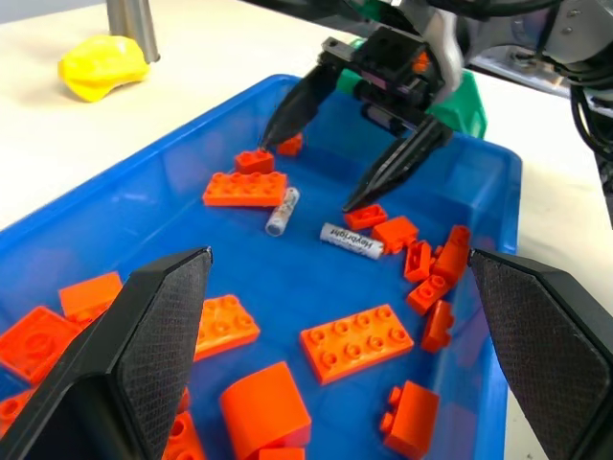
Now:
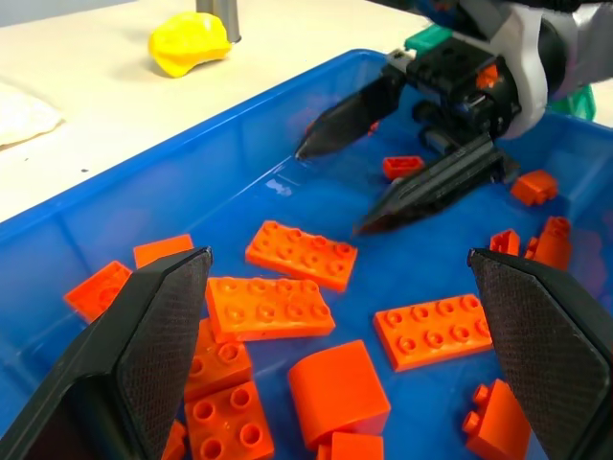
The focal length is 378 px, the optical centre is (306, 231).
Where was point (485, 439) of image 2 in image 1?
[396, 435]
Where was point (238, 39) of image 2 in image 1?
[157, 58]
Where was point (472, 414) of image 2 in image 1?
[387, 414]
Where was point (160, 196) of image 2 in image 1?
[83, 237]
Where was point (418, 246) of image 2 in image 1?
[339, 263]
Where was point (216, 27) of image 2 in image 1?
[132, 49]
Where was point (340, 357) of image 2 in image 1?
[266, 380]
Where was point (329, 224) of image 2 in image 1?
[257, 248]
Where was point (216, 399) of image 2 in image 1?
hidden
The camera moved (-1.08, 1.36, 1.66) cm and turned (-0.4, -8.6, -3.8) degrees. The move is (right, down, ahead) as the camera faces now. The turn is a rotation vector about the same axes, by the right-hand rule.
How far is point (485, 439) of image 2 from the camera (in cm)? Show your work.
Same point in image 1: (396, 435)
Lens distortion: small
With the camera's turn undone = (396, 435) rotated by (0.4, 8.6, 3.8) degrees = (444, 449)
Shift in x = 444 - 485 = -41 px
Pixels from centre = 444 - 306 = 138 px
Depth = (focal length * move right - pixels from centre * move ahead) / shift = (378 * (-1.08) - 138 * 1.66) / (-41) = (-408.24 - 229.08) / (-41) = -637.32 / (-41) = 15.5 cm
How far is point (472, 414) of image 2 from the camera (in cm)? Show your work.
Same point in image 1: (387, 414)
Lens distortion: small
With the camera's turn undone = (387, 414) rotated by (0.4, 8.6, 3.8) degrees = (435, 426)
Shift in x = 435 - 472 = -37 px
Pixels from centre = 435 - 306 = 129 px
Depth = (focal length * move right - pixels from centre * move ahead) / shift = (378 * (-1.08) - 129 * 1.66) / (-37) = (-408.24 - 214.14) / (-37) = -622.38 / (-37) = 16.8 cm
